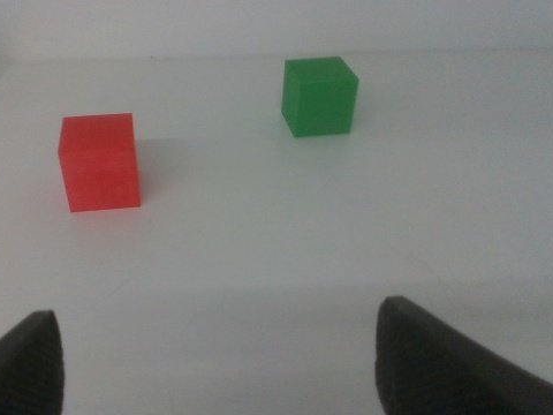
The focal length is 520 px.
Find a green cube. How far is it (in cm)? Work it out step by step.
Pixel: (319, 80)
Endpoints: (317, 58), (322, 134)
Apparent size = sqrt((322 - 317)^2 + (134 - 58)^2) = 76 px
True size: about 6.7 cm
Depth = focal length * true size / apparent size = 520 * 6.7 / 76 = 45.8 cm
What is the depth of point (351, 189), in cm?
38.9
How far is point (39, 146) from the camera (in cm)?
45.3
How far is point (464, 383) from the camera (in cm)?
8.2
